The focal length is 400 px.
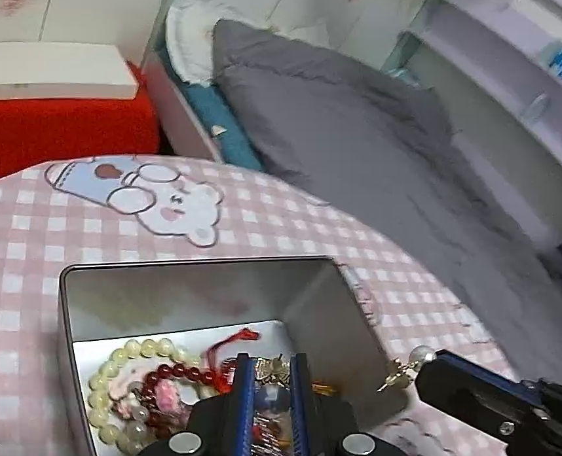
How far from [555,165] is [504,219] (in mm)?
383

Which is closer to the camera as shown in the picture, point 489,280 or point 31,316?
point 31,316

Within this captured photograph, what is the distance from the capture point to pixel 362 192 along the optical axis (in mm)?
899

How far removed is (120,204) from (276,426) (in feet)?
0.579

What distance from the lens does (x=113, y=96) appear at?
99.4 centimetres

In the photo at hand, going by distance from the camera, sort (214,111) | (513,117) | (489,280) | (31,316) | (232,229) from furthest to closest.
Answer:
1. (513,117)
2. (214,111)
3. (489,280)
4. (232,229)
5. (31,316)

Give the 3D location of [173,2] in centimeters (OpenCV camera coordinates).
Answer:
(-33.2, -72.8, 112.0)

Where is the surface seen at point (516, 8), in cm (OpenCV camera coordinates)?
(100.5, -97.1, 133.9)

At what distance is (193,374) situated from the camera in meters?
0.190

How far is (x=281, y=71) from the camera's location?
3.784 ft

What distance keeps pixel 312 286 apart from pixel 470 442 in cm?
18.3

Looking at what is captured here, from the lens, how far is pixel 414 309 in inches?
13.35

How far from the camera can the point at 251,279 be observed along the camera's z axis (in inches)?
7.95

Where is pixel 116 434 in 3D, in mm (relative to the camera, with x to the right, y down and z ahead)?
(-75, 92, 156)

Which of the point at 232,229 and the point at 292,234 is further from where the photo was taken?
the point at 292,234

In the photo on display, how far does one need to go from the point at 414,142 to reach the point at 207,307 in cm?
121.5

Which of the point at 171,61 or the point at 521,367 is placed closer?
the point at 521,367

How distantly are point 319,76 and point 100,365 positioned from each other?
3.967 feet

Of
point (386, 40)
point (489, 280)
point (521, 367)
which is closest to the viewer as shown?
point (521, 367)

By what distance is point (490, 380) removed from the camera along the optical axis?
126 millimetres

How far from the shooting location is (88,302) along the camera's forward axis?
0.160 m

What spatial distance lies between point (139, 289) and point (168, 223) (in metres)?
0.107

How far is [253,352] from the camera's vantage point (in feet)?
0.758
